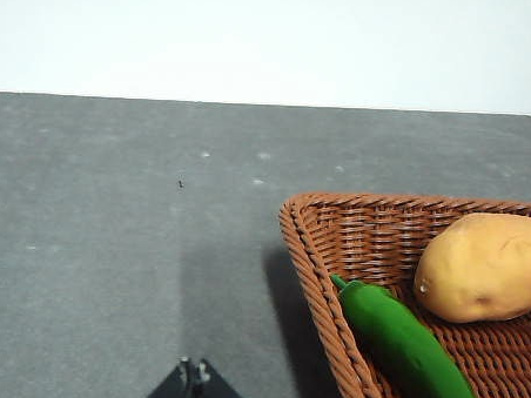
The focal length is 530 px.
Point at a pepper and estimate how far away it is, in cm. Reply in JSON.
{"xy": [415, 368], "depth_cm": 25.7}
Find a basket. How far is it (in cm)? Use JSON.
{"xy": [315, 282], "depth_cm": 27.0}
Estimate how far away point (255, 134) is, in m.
0.634
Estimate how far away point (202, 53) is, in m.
0.698
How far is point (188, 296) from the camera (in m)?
0.357
